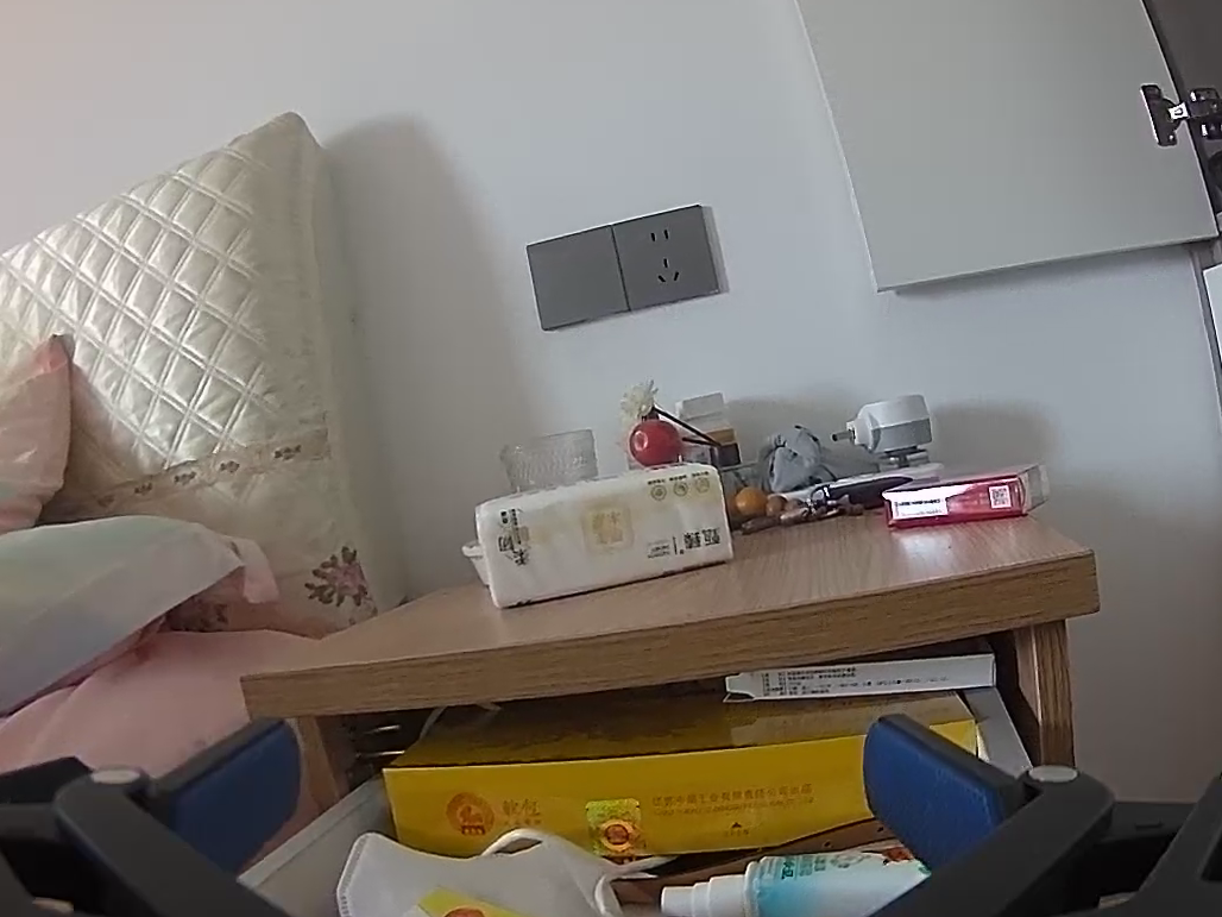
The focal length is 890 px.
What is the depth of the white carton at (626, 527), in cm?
48.0
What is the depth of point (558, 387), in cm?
82.8
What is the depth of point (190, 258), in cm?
76.8
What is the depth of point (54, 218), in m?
0.95
